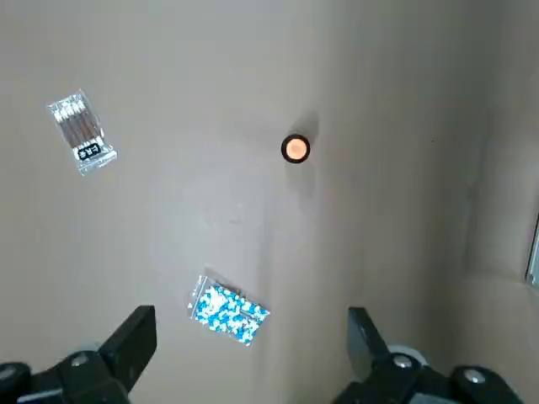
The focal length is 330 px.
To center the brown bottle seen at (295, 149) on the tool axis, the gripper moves 1 inch right and 4 inches up.
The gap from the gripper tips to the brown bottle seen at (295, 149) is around 14 inches.
